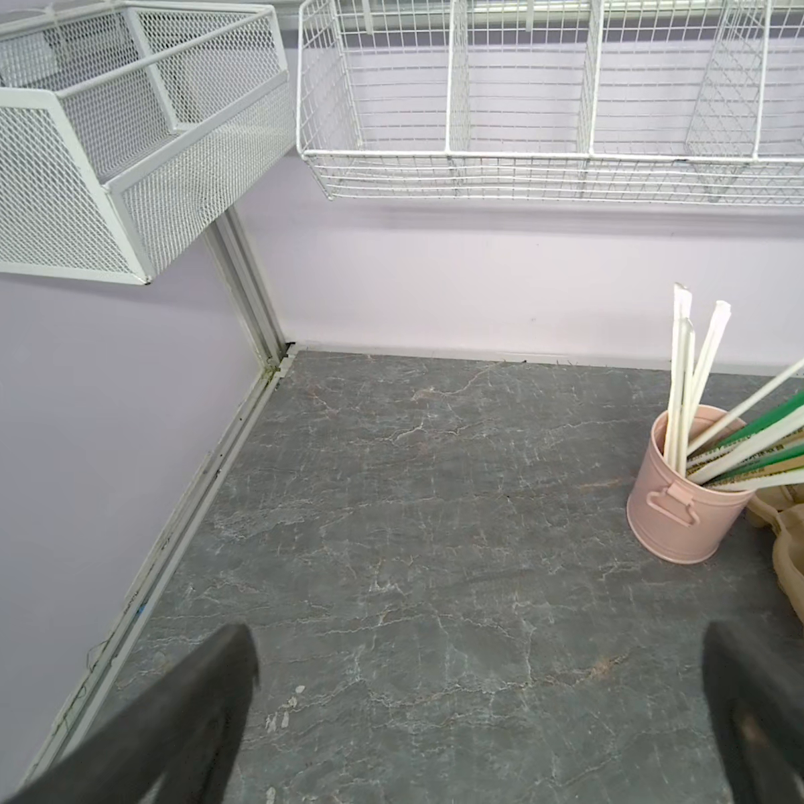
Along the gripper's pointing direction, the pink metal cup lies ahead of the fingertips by 24.7cm.
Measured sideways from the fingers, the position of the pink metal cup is 19.1cm right.
